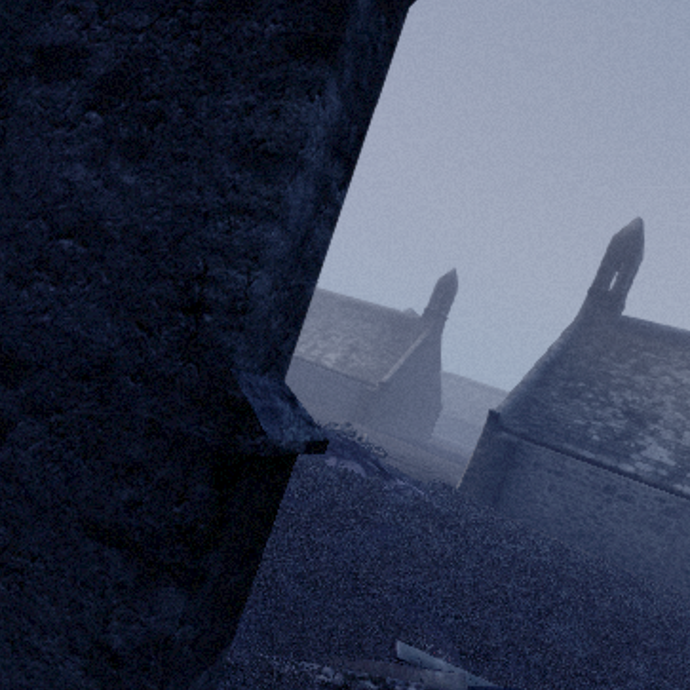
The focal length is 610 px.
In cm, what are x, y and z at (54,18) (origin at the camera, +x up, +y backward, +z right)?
(105, -194, -95)

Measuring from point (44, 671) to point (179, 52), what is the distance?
1978 mm

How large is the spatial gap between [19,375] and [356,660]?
3839 millimetres

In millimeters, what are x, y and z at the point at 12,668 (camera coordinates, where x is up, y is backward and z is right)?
(-1059, -1748, -1086)

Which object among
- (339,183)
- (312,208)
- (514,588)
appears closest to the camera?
(312,208)

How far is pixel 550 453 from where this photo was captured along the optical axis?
72.8ft

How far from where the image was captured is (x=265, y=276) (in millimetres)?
1813

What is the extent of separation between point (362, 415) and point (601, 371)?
1941 centimetres

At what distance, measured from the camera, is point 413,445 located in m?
41.2

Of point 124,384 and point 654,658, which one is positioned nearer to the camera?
point 124,384

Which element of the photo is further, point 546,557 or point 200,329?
point 546,557

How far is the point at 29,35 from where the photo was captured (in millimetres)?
1955

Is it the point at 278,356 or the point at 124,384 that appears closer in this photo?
the point at 124,384

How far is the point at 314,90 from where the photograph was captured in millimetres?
1802

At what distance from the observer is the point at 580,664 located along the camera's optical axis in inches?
284

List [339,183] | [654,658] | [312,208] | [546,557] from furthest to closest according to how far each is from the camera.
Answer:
[546,557] > [654,658] > [339,183] > [312,208]

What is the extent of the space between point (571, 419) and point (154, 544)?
75.8 ft

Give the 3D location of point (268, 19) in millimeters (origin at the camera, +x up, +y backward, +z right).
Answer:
(925, -1840, -237)

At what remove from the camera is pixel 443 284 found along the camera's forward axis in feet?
159

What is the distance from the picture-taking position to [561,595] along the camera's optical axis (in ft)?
35.1

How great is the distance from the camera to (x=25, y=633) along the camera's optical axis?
5.75 feet

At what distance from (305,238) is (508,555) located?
37.2 feet

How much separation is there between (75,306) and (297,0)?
111cm
